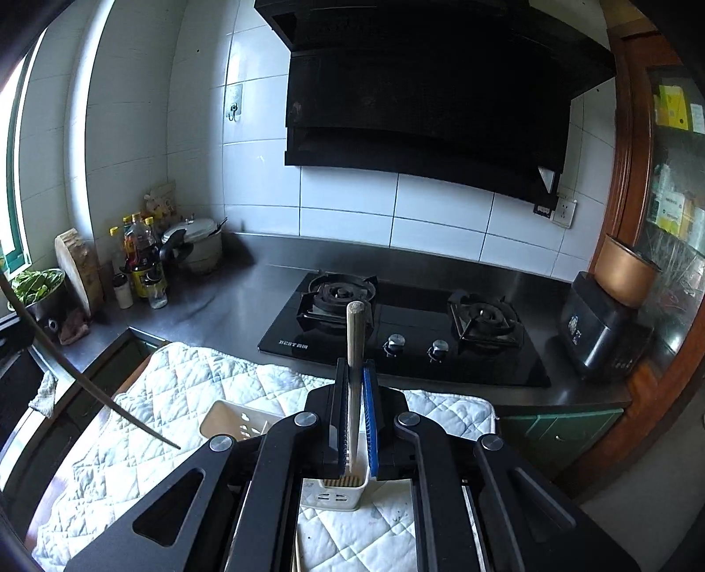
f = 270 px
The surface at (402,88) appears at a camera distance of fifty-eight centimetres.
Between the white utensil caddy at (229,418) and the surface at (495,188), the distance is eighty-six centimetres.
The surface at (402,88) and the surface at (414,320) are sixty-seven centimetres apart.
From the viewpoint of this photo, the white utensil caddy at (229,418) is twenty-nine centimetres away.
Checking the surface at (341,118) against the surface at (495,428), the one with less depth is the surface at (495,428).
